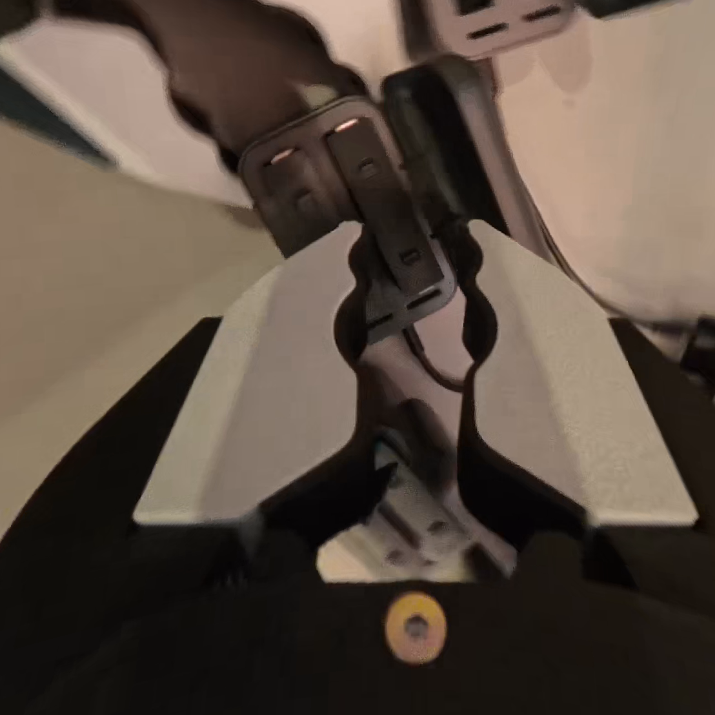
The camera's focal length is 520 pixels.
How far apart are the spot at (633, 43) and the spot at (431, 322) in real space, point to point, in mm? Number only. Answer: 145
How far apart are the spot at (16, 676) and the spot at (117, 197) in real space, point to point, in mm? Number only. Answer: 173
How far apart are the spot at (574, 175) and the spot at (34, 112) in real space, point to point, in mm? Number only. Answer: 191
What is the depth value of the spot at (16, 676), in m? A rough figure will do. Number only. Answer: 0.06
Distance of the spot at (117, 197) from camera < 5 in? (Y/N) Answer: N
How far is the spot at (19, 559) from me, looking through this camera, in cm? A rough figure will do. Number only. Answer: 7
